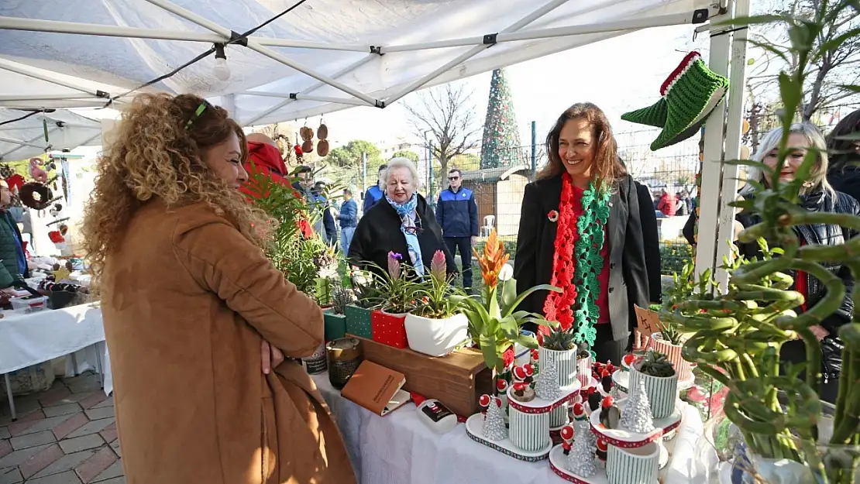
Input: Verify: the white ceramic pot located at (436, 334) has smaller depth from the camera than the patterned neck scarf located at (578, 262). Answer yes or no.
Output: Yes.
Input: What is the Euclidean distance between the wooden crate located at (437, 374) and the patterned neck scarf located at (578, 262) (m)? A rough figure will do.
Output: 0.70 m.
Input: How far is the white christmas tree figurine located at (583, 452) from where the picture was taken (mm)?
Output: 1039 mm.
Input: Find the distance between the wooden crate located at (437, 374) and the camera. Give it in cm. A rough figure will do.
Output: 134 cm.
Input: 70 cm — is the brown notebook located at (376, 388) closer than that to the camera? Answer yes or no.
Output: No.
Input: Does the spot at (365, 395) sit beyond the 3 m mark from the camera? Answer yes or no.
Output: No.
